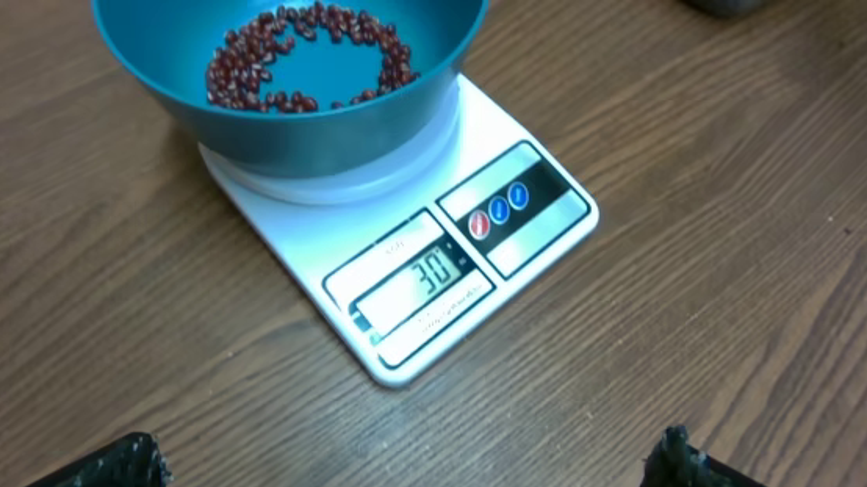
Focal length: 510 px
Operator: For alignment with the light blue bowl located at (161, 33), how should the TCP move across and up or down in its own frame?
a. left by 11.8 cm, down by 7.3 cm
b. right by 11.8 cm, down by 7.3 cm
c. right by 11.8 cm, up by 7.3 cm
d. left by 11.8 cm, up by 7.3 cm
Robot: d
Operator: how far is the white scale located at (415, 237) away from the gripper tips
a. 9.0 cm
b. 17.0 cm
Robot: b
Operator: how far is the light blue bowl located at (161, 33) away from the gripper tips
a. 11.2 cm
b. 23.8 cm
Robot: b
